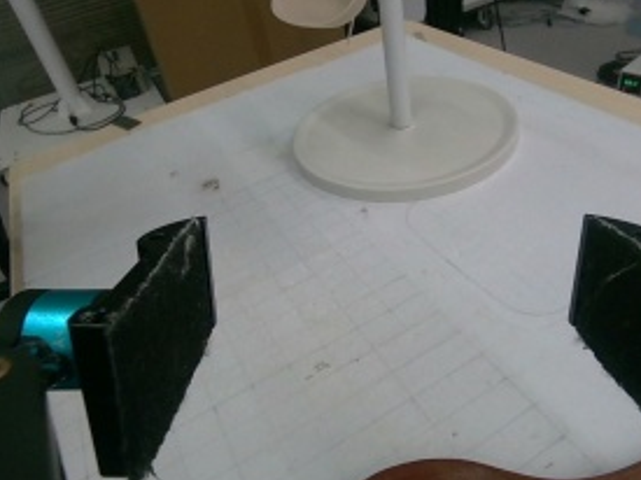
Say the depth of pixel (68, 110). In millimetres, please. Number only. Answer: 2118
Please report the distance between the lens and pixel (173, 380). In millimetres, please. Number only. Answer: 87
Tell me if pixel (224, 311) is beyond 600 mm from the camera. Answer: No
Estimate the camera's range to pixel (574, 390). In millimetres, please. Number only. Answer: 255
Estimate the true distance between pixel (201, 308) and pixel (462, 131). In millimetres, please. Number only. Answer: 391
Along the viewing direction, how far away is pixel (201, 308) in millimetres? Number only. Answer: 98
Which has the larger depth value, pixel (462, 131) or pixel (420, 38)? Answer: pixel (420, 38)
